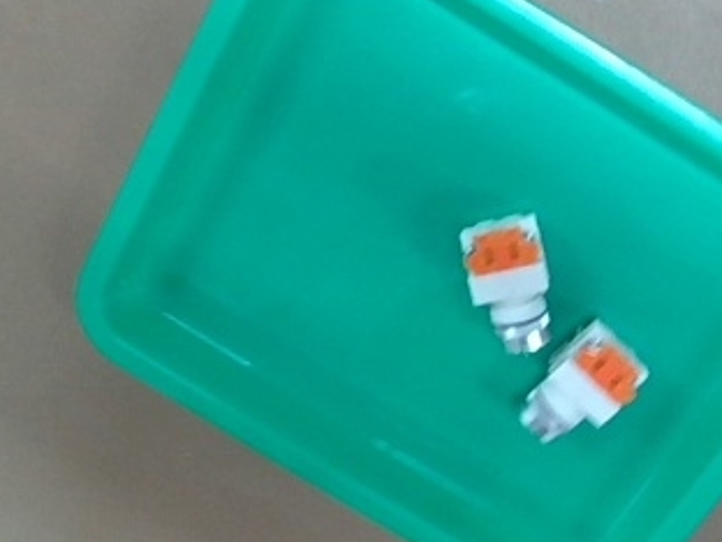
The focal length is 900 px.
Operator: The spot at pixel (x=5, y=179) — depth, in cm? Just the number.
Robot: 49
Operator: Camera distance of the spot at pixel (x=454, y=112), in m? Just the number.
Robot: 0.43
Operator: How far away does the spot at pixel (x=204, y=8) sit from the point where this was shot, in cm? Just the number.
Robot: 44
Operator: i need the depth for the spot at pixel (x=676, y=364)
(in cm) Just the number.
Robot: 44
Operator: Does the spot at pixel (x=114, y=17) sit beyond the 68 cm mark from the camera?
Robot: nope
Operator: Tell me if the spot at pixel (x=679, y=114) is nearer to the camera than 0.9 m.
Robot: yep
